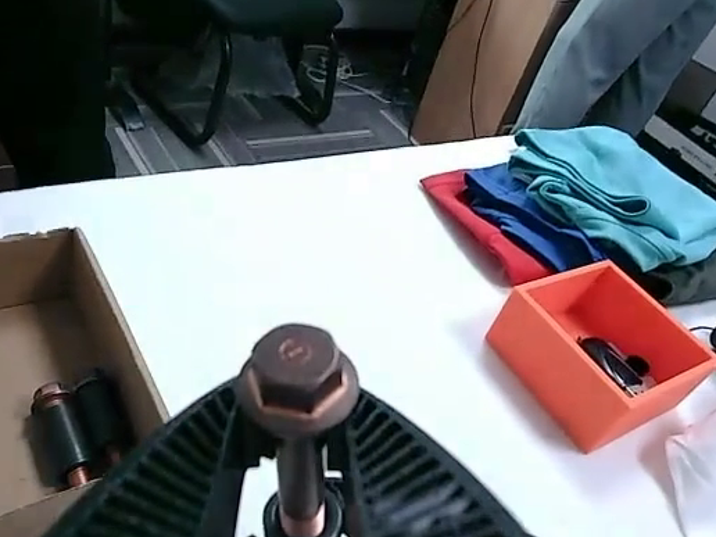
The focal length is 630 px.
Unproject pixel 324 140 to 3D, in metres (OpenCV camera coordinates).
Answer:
(-0.116, -0.434, 2.137)

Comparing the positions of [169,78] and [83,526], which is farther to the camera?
[169,78]

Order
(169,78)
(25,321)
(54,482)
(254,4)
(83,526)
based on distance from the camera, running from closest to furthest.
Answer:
(83,526), (54,482), (25,321), (254,4), (169,78)

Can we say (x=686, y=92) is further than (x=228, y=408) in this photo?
Yes

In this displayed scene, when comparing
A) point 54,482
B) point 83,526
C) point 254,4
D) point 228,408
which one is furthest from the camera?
point 254,4

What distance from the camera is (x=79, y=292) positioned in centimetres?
37.0

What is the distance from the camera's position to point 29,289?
1.206ft

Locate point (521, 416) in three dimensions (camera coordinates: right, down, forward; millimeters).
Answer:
(103, 94, 403)

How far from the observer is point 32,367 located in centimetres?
34.0

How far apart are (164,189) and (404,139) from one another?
1.88 m

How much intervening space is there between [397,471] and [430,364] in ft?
1.06

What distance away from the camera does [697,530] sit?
1.209 feet

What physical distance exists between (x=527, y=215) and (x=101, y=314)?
33.4cm

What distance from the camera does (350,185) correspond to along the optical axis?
0.56 m

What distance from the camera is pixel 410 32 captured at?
106.36 inches

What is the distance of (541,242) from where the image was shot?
495mm

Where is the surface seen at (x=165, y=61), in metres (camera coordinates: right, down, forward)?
(-0.684, -0.736, 2.220)

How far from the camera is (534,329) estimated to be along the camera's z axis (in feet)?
1.34

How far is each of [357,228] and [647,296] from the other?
0.717 feet

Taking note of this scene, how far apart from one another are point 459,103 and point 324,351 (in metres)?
2.08

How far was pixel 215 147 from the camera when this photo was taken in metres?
1.92

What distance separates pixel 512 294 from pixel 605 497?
13.3cm
